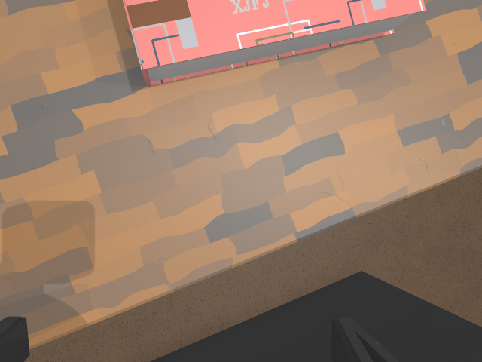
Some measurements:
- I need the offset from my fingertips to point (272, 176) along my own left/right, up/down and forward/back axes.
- right: 3.4 cm / up: 2.9 cm / forward: 10.8 cm
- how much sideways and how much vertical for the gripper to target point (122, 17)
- left: 4.5 cm / up: 11.3 cm
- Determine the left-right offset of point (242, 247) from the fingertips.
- right: 1.8 cm
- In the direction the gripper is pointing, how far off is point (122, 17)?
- roughly 10.9 cm
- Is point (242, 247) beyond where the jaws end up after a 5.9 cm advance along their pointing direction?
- yep
